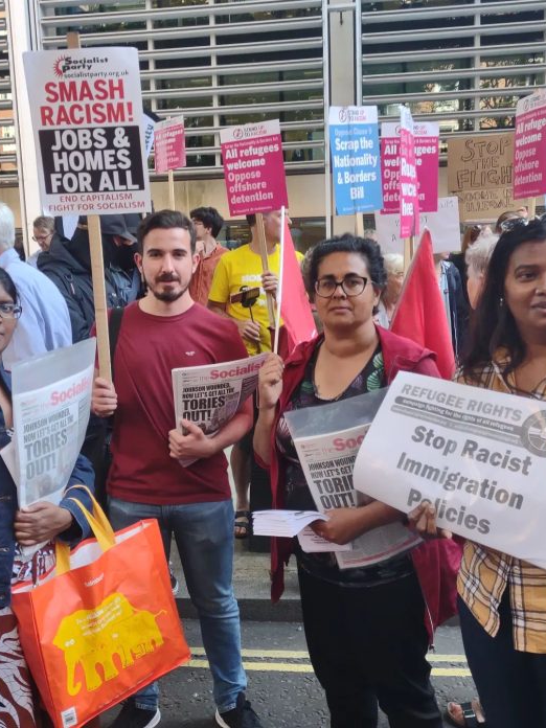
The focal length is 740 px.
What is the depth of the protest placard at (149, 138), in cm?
597.7
